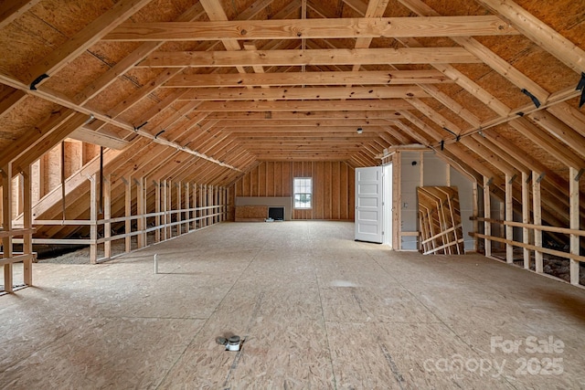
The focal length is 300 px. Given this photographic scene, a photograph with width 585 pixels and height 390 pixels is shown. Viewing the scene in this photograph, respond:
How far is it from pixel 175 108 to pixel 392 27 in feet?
13.0

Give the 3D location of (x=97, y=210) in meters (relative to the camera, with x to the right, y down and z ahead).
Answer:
(-3.68, 0.29, 5.64)

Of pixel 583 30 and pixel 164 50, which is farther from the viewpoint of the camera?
pixel 164 50

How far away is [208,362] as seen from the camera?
7.27 ft

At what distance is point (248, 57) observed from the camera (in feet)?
12.1

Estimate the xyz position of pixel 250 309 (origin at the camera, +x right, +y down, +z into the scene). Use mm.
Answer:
(-448, 1232, 3227)

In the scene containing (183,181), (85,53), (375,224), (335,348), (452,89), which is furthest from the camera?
(183,181)

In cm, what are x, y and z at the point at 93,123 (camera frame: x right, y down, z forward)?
(-296, -106, 445)

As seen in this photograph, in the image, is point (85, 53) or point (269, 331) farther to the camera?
point (85, 53)

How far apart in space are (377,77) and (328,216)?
435 inches

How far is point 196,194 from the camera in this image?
10.9m

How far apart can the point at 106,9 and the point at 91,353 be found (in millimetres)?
3075

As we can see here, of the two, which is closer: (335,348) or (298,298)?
(335,348)

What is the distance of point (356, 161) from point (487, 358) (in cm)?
1082

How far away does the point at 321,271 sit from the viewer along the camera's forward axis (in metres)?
4.84

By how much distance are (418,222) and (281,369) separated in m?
5.50

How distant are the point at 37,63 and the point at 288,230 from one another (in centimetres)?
848

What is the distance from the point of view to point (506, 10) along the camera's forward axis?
101 inches

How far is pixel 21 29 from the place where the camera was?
2.64m

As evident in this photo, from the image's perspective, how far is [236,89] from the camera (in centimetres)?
507

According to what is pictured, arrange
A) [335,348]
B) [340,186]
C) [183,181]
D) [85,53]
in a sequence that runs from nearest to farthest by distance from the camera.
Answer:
[335,348] → [85,53] → [183,181] → [340,186]

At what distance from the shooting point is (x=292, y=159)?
14.0 metres

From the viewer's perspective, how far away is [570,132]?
3.54m
